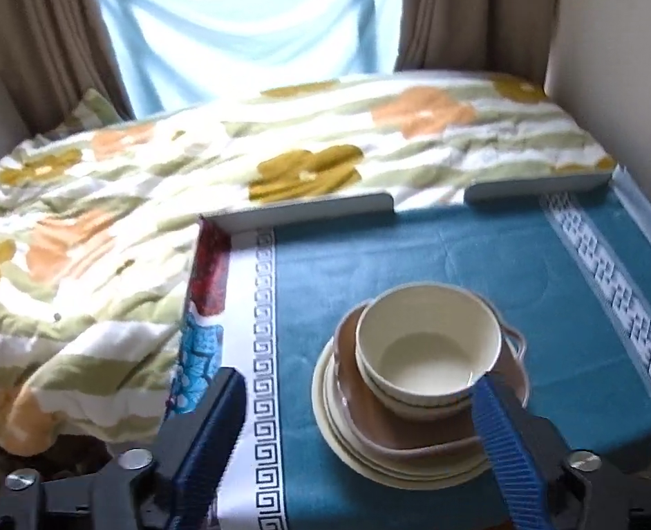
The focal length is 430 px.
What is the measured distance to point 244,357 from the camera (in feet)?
1.448

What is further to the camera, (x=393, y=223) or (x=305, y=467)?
(x=393, y=223)

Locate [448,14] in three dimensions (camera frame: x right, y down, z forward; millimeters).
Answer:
(403, -860, 1232)

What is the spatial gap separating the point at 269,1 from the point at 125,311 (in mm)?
1219

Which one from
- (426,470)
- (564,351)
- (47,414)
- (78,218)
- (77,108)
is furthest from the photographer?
(77,108)

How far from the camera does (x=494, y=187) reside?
557 mm

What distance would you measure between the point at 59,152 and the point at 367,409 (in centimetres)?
134.1

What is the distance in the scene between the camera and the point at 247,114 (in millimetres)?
1183

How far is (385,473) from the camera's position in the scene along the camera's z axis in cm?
30.2

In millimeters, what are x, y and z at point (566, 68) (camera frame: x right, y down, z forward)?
(806, -676, 1173)

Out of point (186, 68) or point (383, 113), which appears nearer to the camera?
point (383, 113)

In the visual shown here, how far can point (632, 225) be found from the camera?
0.499 meters

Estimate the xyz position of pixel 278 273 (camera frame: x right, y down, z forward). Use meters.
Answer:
(-0.057, 0.010, 0.522)

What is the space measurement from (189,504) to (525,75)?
1657 millimetres

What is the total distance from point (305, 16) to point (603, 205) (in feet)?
4.204

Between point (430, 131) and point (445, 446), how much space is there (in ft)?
3.043

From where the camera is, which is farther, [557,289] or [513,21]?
[513,21]

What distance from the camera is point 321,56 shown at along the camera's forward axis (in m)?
1.495

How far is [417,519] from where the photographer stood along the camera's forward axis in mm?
309

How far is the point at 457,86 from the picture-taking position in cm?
117.4

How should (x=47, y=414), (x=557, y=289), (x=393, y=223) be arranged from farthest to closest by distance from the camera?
1. (x=47, y=414)
2. (x=393, y=223)
3. (x=557, y=289)

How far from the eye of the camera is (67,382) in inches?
24.70

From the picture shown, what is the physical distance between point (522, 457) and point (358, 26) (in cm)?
164.5
